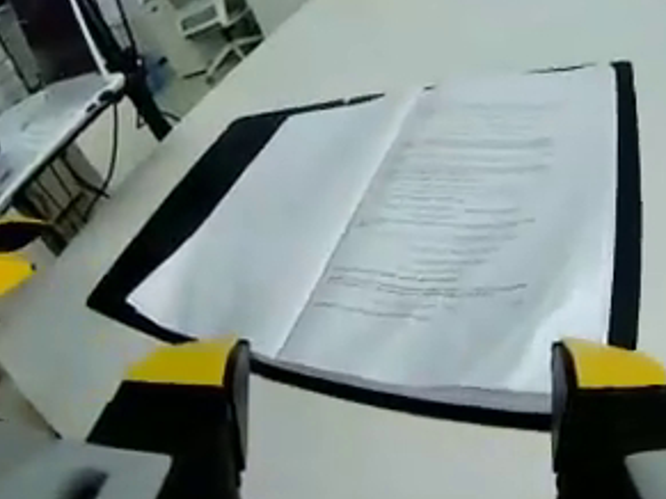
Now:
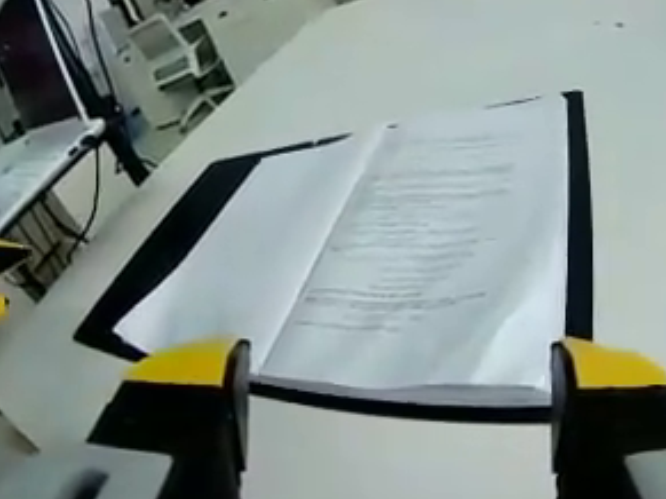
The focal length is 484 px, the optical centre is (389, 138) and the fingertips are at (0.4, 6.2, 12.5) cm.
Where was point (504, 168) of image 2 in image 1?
[547, 141]
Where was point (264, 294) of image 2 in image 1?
[286, 268]
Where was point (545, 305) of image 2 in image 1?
[591, 302]
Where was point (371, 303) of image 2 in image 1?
[401, 287]
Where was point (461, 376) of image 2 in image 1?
[496, 378]
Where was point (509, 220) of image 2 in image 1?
[551, 201]
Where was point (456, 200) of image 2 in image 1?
[495, 175]
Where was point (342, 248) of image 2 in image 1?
[370, 222]
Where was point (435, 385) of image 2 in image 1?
[469, 387]
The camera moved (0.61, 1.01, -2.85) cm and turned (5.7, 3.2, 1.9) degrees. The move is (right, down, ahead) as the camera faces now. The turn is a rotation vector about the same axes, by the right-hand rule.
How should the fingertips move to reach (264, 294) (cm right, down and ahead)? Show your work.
Same point in image 1: (286, 268)
Lens distortion: too large to triangulate
Depth by eye ≈ 35.2 cm
Right of the camera ≈ -9.7 cm
Down from the camera ≈ 12.0 cm
Offset = (right, down, depth) − fingertips = (-9.7, 12.0, 35.2) − (0.4, 6.2, 12.5) = (-10.1, 5.8, 22.7) cm
Between the fingers? no
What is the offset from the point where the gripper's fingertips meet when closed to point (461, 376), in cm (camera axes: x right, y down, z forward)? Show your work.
Same point in image 1: (496, 378)
Lens distortion: large, but it has little effect on this depth
Without the rotation = (496, 378) rotated by (-5.7, -3.2, -1.9) degrees = (482, 435)
Shift in y = 435 − 376 = 59 px
Pixels from centre = 435 − 138 = 297 px
Depth = (focal length × move down − pixels from centre × move ahead) ÷ shift = (484 × 1.01 − 297 × (-2.85)) ÷ 59 = (488.84 − (-846.45)) ÷ 59 = 1335.29 ÷ 59 = 22.6 cm
Right of the camera ≈ 3.7 cm
Down from the camera ≈ 12.2 cm
Offset = (right, down, depth) − fingertips = (3.7, 12.2, 22.6) − (0.4, 6.2, 12.5) = (3.3, 6.0, 10.1) cm
Between the fingers? no
